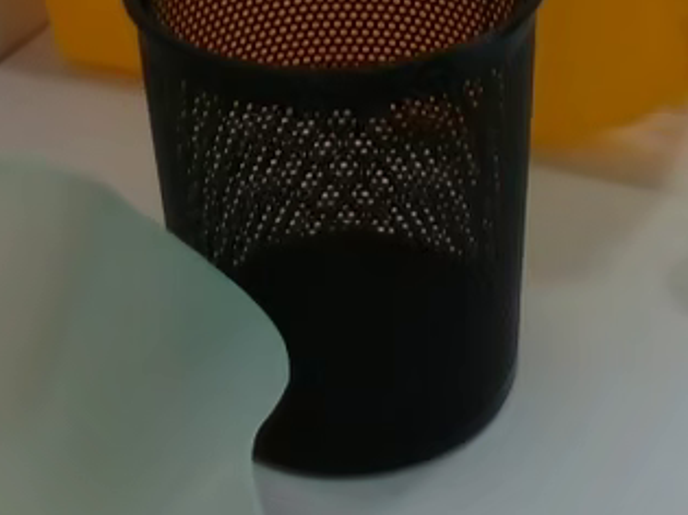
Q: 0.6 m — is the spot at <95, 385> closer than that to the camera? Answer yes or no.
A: Yes.
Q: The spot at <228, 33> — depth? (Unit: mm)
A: 294 mm.
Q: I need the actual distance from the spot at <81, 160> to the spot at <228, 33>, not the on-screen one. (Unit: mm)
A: 115 mm.
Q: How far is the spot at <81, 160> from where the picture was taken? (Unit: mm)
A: 395 mm.
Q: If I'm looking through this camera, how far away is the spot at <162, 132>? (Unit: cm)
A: 25.7 cm.
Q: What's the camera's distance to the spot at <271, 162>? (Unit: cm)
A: 24.3 cm.
